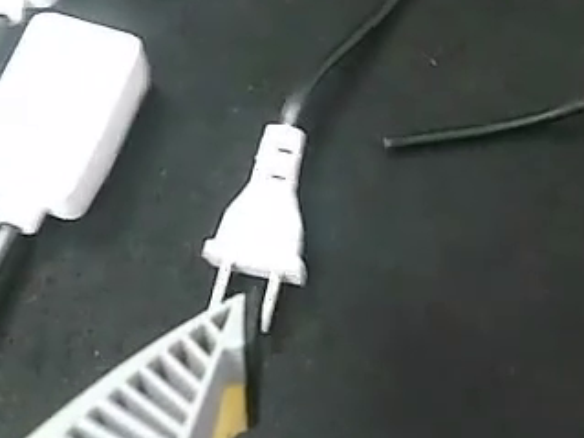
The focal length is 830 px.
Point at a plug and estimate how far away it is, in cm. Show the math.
Location: (68, 92)
Endpoints: (5, 223), (103, 26)
Span in pixels = sqrt((103 - 5)^2 + (223 - 26)^2) = 220 px
Real span ≈ 5.9 cm
Distance = focal length * real span / span in pixels = 830 * 5.9 / 220 = 22.3 cm
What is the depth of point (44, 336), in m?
0.208
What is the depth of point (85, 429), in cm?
9.5
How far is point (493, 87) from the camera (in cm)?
24.8
